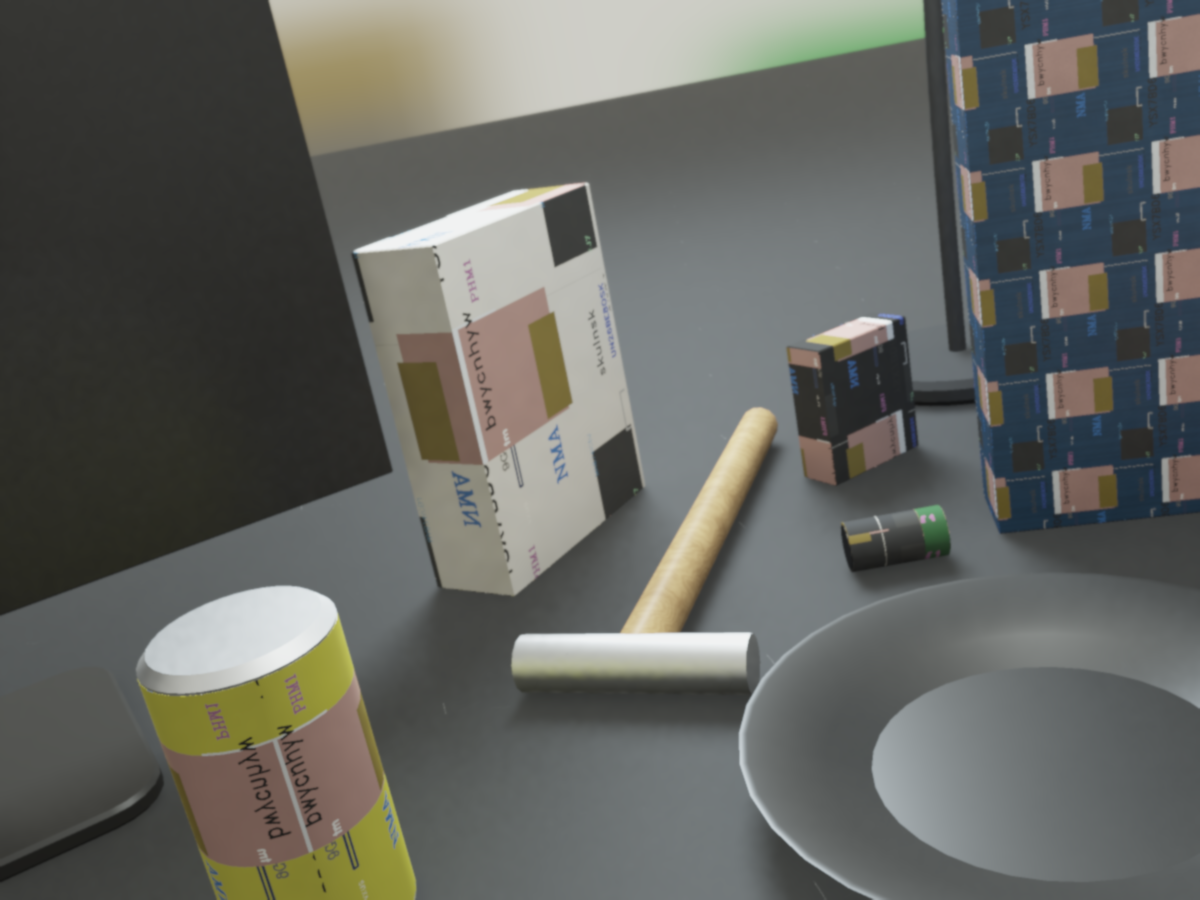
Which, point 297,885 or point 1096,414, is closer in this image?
point 297,885

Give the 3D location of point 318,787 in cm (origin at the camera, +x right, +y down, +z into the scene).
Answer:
(-9.1, 10.9, 38.6)

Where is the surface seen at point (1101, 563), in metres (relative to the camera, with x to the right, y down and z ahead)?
(0.241, 0.055, 0.573)

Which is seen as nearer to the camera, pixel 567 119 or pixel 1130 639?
pixel 1130 639

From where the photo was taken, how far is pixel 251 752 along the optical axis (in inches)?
14.69

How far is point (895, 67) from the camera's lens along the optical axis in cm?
356.0

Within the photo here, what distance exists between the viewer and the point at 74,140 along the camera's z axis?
528 mm

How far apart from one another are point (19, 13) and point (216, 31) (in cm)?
8.2

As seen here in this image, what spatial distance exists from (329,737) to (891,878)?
0.18m

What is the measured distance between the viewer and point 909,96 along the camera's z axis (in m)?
2.72

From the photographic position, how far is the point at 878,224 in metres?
1.43

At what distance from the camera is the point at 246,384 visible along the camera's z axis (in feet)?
1.93

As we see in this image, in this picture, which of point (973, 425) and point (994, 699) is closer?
point (994, 699)

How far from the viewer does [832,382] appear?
70.1cm

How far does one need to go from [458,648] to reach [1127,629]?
0.32 meters

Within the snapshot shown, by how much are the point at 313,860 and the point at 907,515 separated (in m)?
0.34

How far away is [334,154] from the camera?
4.70m
